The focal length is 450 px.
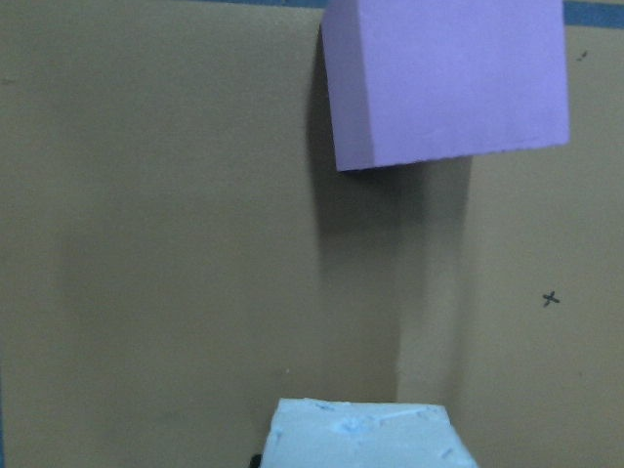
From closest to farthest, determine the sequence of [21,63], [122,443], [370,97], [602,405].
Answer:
[370,97] < [21,63] < [122,443] < [602,405]

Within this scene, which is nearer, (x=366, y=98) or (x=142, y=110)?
(x=366, y=98)

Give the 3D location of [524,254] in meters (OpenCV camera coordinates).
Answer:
(0.095, 0.009, 0.200)

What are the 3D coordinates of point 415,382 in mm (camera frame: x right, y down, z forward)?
(46, 66, 201)

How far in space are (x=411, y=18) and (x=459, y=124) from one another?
1.26 inches

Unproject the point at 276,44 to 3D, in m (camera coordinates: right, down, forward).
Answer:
(-0.014, -0.075, 0.177)

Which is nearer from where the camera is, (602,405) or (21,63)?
(21,63)

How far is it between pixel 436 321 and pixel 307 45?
128 mm

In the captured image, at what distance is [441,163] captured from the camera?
7.52 inches

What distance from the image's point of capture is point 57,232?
6.90 inches

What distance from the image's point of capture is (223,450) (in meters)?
0.19

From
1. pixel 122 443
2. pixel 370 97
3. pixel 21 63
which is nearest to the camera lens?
pixel 370 97

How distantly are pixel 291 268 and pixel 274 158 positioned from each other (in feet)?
0.15

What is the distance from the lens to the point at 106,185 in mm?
176

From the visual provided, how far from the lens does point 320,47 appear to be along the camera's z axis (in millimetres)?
180

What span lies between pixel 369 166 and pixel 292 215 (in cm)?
6.1

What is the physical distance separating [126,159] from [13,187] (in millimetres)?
43

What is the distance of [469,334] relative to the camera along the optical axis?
7.92 inches

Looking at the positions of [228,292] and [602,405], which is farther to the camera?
[602,405]

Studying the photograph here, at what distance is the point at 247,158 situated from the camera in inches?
7.13

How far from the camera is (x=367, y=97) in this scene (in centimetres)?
12.5

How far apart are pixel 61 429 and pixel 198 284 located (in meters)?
0.08

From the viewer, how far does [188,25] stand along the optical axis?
0.567 ft
